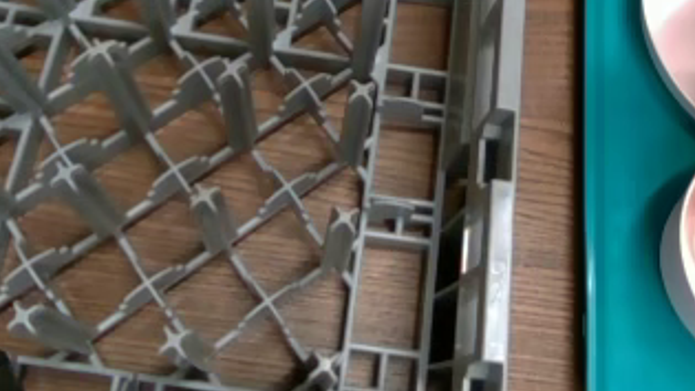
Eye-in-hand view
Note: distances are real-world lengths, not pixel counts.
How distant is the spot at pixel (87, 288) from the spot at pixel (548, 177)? 23.5 centimetres.
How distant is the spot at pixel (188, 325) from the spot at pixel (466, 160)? 14.9 centimetres.
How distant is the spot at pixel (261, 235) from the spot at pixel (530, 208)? 13.8 centimetres.
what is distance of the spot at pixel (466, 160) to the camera 33.2 centimetres.
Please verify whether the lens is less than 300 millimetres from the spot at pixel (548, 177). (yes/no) No.
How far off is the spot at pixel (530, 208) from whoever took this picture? 37.1 centimetres.
